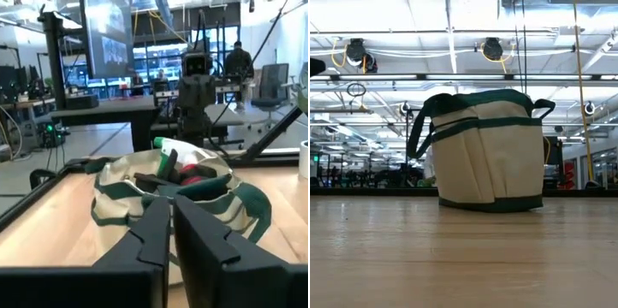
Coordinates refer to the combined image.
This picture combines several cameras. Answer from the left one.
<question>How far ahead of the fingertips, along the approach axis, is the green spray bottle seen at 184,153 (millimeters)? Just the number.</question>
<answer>249</answer>
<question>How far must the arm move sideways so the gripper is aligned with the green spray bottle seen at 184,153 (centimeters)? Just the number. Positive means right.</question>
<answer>4.5</answer>
